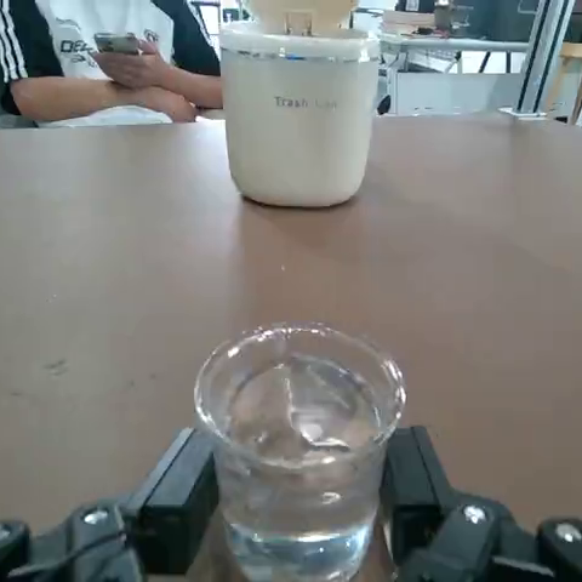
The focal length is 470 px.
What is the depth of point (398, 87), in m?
2.478
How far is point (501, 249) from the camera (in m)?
0.377
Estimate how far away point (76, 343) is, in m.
0.250
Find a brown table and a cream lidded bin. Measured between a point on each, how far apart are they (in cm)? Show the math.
Brown table: pixel (524, 280), depth ≈ 33.5 cm
Cream lidded bin: pixel (298, 113), depth ≈ 36.3 cm
Offset across the image ≈ 20.9 cm
Depth offset = 36.3 - 33.5 = 2.8 cm
Total distance = sqrt(offset across the image^2 + depth offset^2) = sqrt(20.9^2 + 2.8^2) = 21.1 cm
